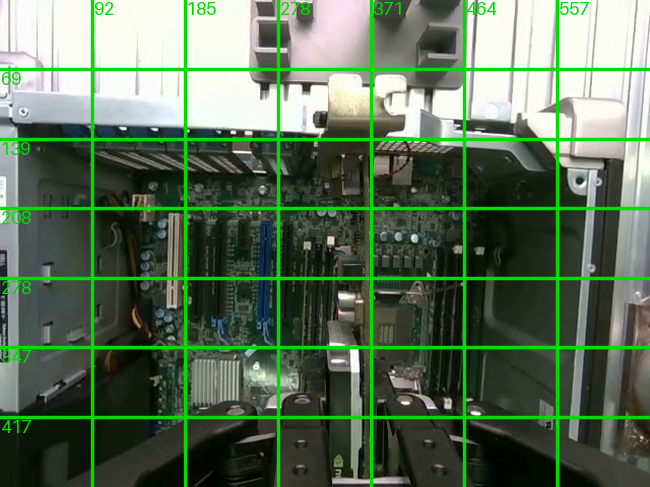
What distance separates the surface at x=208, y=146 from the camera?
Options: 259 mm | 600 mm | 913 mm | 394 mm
259 mm
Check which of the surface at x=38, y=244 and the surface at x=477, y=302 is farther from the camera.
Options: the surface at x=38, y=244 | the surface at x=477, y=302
the surface at x=477, y=302
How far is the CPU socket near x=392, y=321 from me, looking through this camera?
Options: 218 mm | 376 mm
376 mm
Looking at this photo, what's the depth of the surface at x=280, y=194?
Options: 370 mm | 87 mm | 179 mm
370 mm
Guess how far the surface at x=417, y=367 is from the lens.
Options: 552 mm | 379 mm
379 mm
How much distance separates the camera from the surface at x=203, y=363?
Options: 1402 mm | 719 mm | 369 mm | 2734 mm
369 mm
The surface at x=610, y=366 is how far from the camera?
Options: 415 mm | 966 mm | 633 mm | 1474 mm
415 mm
